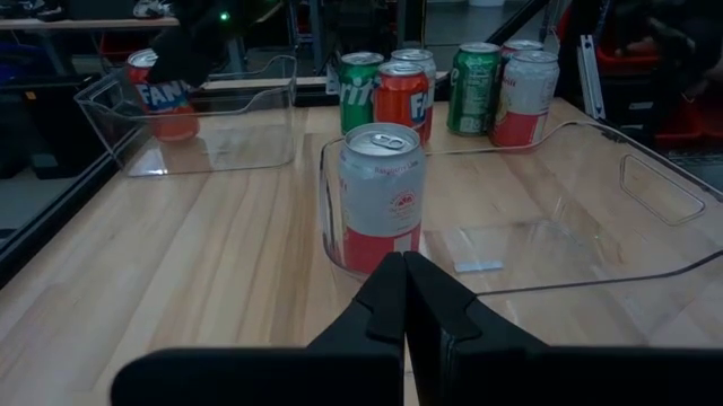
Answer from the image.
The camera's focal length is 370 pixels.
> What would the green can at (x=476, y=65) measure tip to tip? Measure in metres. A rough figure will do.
0.12
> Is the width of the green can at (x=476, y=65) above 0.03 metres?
Yes
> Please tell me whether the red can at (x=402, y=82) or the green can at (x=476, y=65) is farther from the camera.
green can
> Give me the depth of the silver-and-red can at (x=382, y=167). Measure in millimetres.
249
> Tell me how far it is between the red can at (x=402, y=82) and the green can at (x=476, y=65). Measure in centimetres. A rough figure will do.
14
